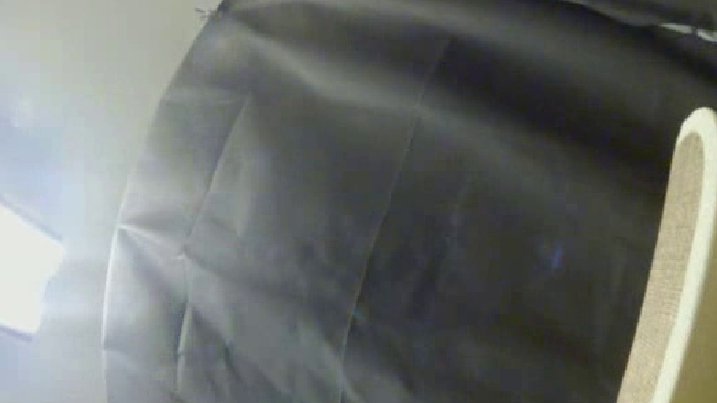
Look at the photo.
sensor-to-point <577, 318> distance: 56.6 cm
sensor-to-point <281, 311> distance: 75.8 cm
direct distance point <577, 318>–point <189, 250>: 74.2 cm
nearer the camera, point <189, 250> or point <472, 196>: point <472, 196>
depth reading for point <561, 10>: 69.8 cm
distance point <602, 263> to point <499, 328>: 19.0 cm
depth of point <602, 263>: 57.2 cm
